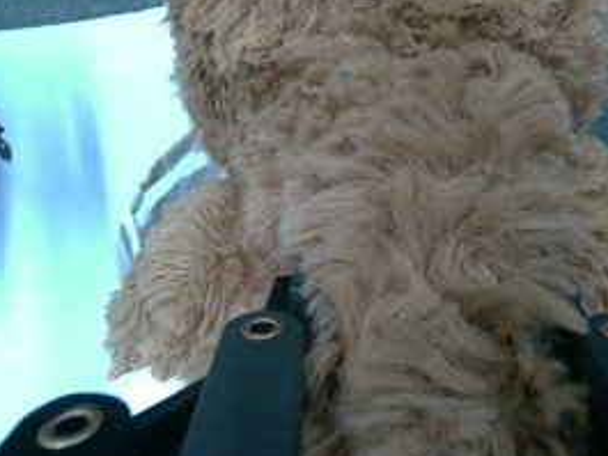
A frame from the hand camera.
Input: Does the fur seen at 427,315 appear deeper in the image than the point at 24,365?
(A) No
(B) Yes
Output: A
Input: Depth reading at the point at 487,434?
(A) 12.8 centimeters
(B) 6.6 centimeters
(C) 3.5 centimeters
(D) 1.8 centimeters
Output: B
Input: how much behind the point at 581,340 is the point at 44,294
(A) 59.1 centimeters
(B) 22.7 centimeters
(C) 14.1 centimeters
(D) 36.6 centimeters
Output: D
Input: Estimate the camera's range to the point at 324,315.
(A) 13.0 centimeters
(B) 7.9 centimeters
Output: B
